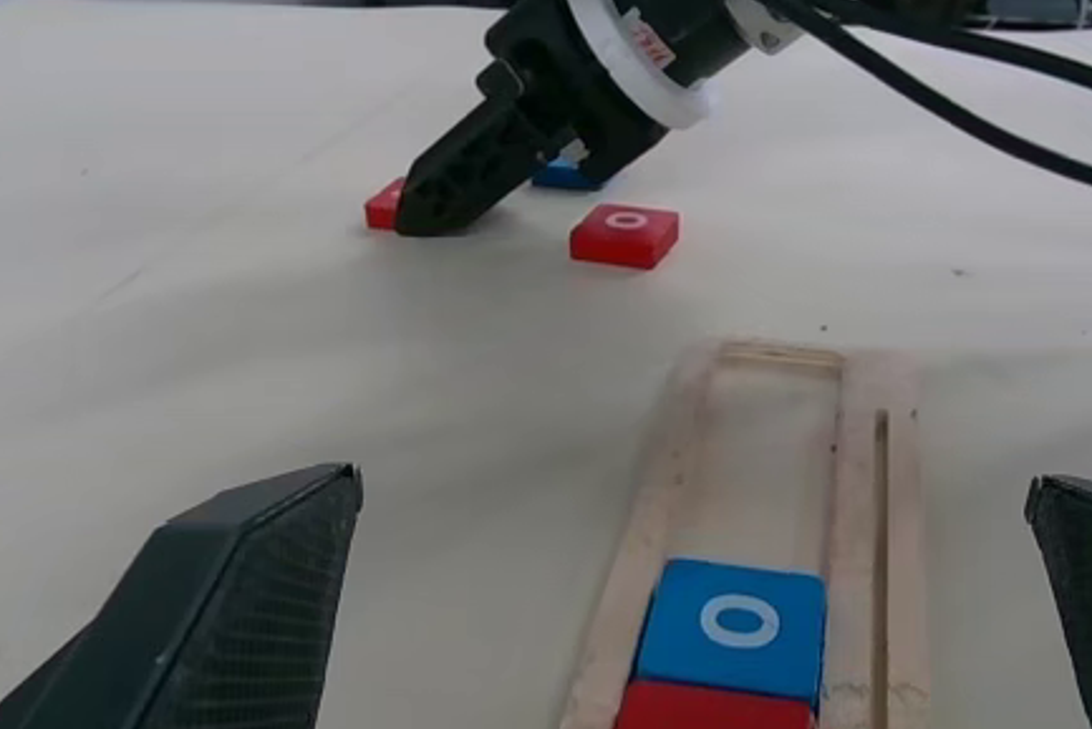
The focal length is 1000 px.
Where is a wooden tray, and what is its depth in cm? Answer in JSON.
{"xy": [720, 500], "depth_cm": 22.3}
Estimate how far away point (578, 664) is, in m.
0.183
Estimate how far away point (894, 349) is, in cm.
28.1
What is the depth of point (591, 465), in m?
0.238
